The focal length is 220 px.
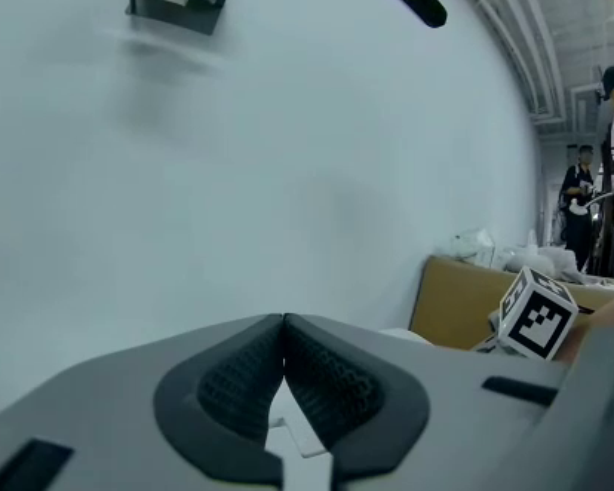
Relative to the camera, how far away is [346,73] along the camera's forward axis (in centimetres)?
43.9

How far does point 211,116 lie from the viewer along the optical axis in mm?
327

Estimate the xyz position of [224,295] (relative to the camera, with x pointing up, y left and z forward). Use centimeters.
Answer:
(-9.9, 15.3, 40.8)

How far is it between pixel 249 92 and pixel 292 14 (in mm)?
247

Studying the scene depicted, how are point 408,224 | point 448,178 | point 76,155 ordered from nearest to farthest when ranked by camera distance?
1. point 76,155
2. point 408,224
3. point 448,178

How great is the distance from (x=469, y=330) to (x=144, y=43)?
102.0 centimetres

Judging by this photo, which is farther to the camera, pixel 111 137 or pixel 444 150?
pixel 444 150

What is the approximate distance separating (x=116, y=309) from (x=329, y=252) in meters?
0.44

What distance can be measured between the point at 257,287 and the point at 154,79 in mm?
431

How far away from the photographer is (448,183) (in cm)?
71.6

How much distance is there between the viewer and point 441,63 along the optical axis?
62.5 centimetres

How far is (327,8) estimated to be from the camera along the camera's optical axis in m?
0.38

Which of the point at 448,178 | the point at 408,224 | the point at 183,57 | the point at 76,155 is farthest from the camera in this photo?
the point at 448,178

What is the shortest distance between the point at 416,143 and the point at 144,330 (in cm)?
81.0

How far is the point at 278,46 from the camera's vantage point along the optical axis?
350 mm

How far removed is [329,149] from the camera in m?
0.46

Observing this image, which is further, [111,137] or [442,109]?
[442,109]

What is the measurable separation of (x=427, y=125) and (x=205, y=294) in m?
0.78

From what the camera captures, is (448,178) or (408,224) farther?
(448,178)

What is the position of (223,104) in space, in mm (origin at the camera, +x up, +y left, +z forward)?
(250, 148, 332)

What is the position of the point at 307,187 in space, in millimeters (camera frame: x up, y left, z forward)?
(118, -3, 448)

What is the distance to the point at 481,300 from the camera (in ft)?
1.83

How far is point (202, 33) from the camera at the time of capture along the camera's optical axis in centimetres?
27.5
